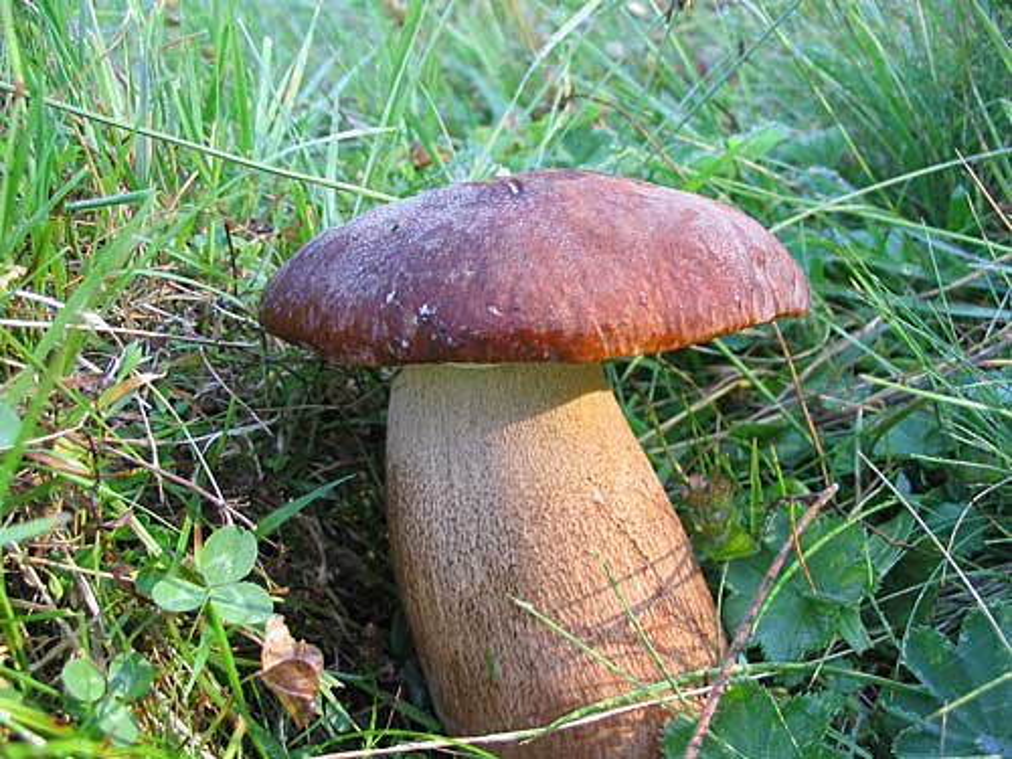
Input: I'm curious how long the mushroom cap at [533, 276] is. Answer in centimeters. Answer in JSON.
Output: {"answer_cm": 12.3}
